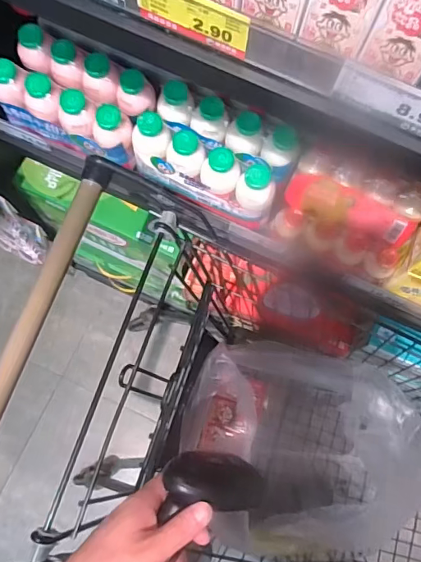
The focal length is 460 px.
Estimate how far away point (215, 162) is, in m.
0.587
